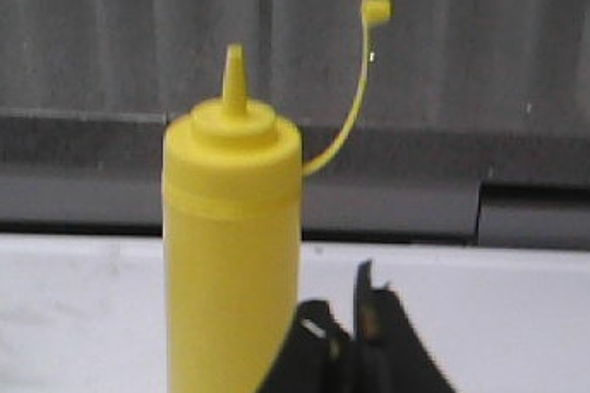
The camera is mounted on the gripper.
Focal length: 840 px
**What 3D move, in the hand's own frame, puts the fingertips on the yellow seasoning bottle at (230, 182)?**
4.8cm to the left, 7.5cm down and 22.6cm forward

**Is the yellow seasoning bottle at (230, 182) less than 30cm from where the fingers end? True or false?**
true

